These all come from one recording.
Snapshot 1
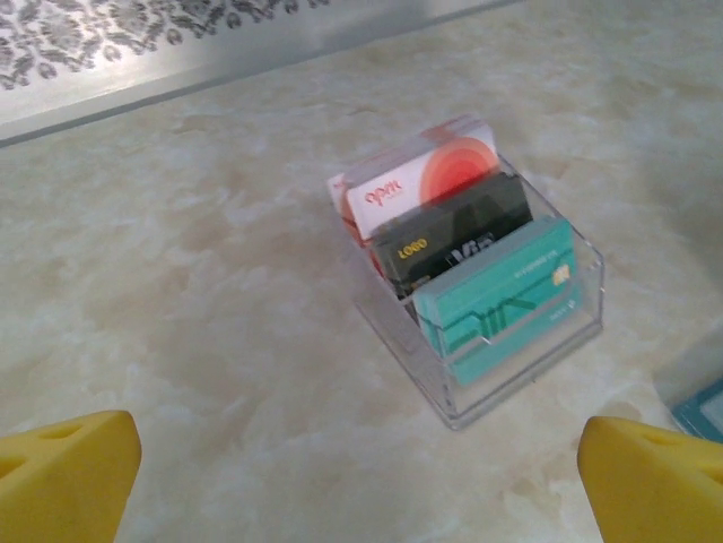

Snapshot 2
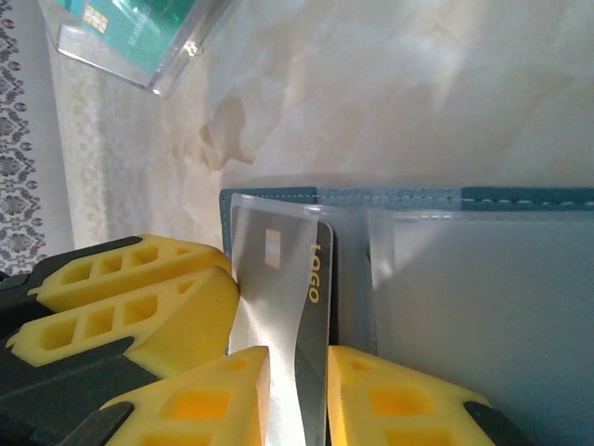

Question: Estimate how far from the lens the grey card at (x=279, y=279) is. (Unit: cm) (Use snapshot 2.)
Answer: 10.5 centimetres

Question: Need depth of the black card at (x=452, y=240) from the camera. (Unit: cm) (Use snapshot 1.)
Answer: 22.4 centimetres

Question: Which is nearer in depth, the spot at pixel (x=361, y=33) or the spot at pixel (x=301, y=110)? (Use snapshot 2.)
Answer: The spot at pixel (x=361, y=33)

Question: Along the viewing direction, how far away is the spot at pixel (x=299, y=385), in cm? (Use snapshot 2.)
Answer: 10.1 centimetres

